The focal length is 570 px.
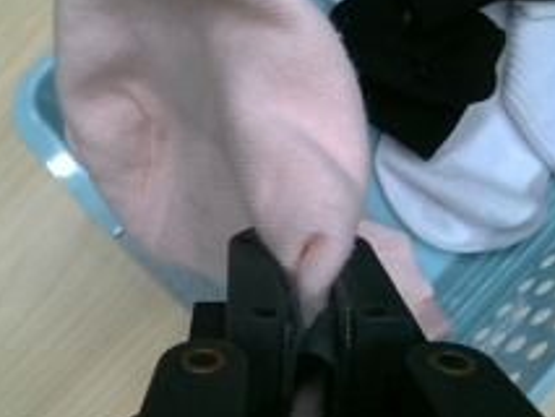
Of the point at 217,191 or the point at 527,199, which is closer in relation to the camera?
the point at 217,191

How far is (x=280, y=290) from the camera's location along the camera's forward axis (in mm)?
90

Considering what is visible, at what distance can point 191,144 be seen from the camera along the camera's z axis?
12.8 centimetres

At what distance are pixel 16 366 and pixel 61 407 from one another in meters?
0.03

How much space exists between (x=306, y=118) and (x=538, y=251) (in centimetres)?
21.9

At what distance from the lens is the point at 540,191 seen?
282mm

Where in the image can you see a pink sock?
(214, 129)

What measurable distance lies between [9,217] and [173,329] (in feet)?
0.33

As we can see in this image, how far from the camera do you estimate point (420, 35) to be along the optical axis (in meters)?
0.27

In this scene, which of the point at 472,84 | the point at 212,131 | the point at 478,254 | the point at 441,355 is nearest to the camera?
the point at 441,355

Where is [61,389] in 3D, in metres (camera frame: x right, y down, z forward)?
(-0.107, 0.090, 0.269)

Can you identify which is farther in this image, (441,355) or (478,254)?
(478,254)

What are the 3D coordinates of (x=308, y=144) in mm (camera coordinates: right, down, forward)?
(5, -11, 96)

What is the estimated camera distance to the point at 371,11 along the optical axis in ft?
0.90

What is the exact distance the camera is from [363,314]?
8.3 centimetres

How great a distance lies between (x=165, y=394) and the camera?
64 mm

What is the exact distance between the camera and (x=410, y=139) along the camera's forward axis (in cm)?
27.1

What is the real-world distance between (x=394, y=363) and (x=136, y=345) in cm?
21.6
